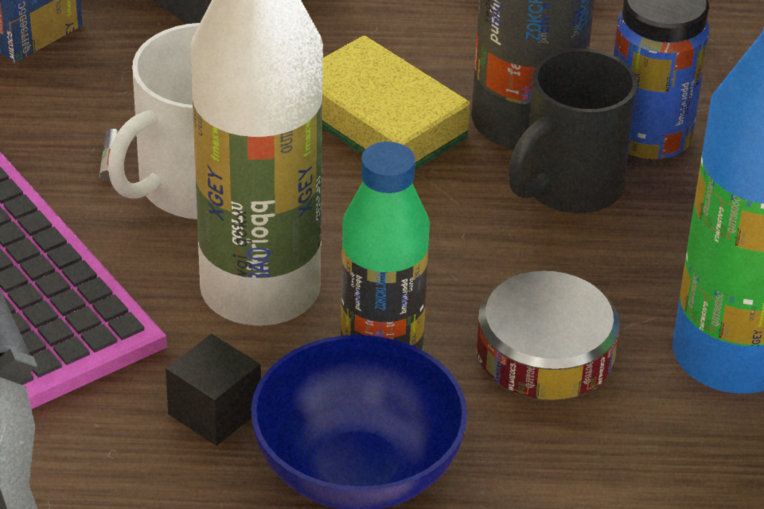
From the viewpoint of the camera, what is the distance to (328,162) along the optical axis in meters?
1.496

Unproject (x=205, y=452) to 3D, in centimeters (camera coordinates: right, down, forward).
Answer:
(-10.3, 11.5, 129.7)

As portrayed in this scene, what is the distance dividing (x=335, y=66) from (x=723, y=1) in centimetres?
31.5

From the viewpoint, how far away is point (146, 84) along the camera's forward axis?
4.768ft

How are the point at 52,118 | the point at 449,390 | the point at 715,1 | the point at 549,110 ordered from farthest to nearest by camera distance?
1. the point at 715,1
2. the point at 52,118
3. the point at 549,110
4. the point at 449,390

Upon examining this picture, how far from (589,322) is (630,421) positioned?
2.53 inches

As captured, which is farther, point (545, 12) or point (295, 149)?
point (545, 12)

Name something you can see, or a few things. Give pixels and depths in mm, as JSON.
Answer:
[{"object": "sponge", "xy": [389, 102], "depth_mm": 1495}, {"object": "can", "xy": [547, 336], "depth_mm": 1326}]

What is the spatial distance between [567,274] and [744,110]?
0.629 feet

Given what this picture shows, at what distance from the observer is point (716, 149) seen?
1.245m

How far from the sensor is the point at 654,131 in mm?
1483

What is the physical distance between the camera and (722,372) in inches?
52.59

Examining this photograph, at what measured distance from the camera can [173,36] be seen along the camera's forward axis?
145.1cm

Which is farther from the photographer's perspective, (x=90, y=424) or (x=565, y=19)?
(x=565, y=19)

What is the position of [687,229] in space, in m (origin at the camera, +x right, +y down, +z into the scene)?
(0.200, -0.016, 1.455)

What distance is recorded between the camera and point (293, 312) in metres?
1.379

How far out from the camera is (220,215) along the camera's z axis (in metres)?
1.326

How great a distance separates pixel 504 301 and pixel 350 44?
0.278 m
